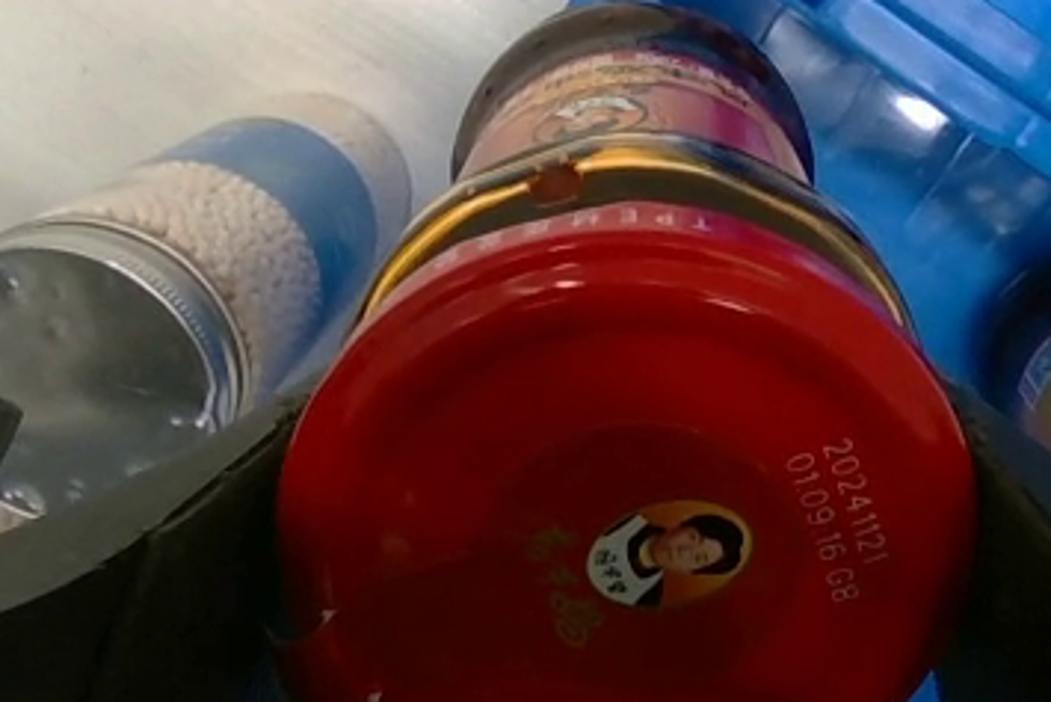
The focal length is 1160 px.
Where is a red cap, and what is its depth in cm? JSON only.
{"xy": [632, 502], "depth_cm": 10.4}
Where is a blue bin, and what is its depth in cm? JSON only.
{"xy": [966, 7], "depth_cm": 22.6}
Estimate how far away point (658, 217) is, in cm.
10.4
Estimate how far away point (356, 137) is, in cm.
32.7
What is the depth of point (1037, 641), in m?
0.09
